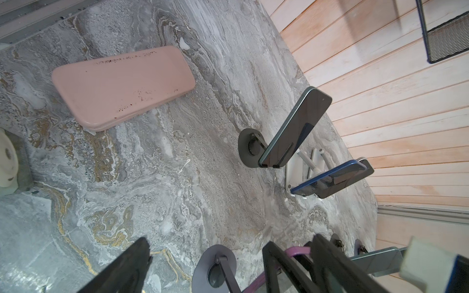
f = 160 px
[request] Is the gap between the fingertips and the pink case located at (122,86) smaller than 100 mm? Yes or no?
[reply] No
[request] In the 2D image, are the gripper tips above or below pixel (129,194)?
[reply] Below
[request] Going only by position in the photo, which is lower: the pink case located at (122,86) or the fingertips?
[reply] The fingertips
